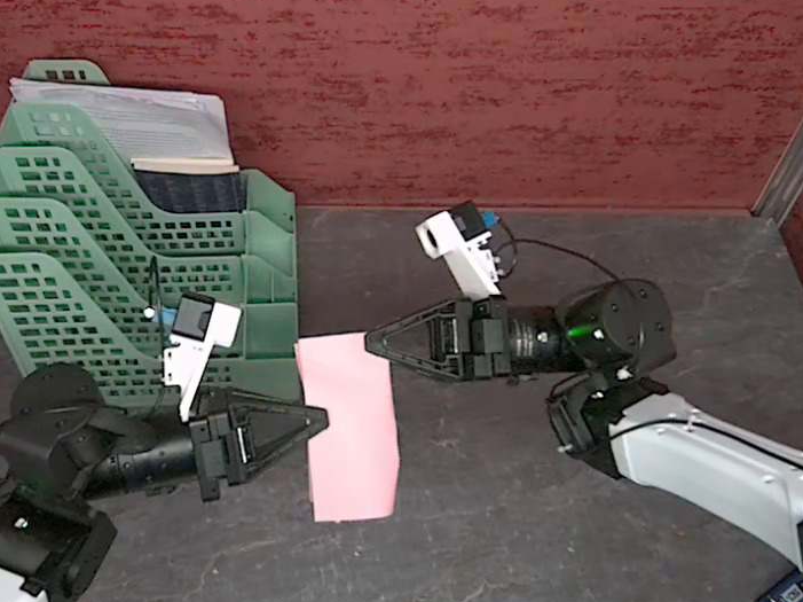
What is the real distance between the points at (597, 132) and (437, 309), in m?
0.63
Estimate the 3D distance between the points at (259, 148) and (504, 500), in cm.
58.4
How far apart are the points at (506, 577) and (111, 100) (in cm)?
68.7
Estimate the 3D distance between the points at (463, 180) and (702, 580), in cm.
61.8
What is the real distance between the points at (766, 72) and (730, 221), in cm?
23.4
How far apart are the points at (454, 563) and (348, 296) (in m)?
0.39
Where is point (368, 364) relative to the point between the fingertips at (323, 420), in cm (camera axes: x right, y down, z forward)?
3.5, -4.2, 1.4
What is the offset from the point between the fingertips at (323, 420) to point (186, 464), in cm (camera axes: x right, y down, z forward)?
-9.7, 2.3, -5.4
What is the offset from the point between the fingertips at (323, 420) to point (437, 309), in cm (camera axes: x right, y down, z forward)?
9.0, -8.6, 1.1
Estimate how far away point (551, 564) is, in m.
0.90
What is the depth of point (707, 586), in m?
0.89
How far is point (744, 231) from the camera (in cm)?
121.8
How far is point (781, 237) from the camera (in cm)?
122.7
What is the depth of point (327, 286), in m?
1.15
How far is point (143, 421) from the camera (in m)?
0.62
